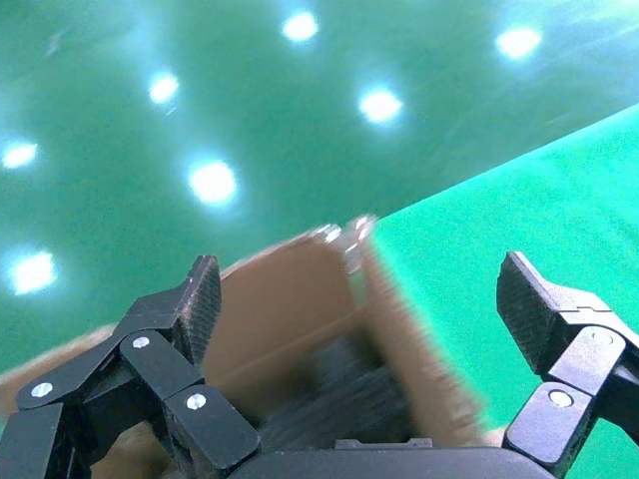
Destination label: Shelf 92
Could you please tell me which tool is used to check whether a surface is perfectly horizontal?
A spirit level
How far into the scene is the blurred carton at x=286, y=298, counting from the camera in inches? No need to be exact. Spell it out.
thirteen inches
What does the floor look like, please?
Shiny green with reflected lights
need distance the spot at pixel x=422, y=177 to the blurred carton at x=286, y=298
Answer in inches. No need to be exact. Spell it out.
eleven inches
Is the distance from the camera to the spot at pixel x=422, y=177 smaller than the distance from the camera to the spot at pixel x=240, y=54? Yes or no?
yes
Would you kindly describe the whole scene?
A two-fingered gripper is held over an open brown cardboard box that has something dark inside. Behind it is a glossy green floor reflecting several bright lights, and a brighter green surface lies to the right. The box looks blurred.
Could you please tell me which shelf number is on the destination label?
Shelf 92
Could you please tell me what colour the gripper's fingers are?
Mostly black
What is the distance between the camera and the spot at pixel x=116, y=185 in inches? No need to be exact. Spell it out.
twenty-two inches
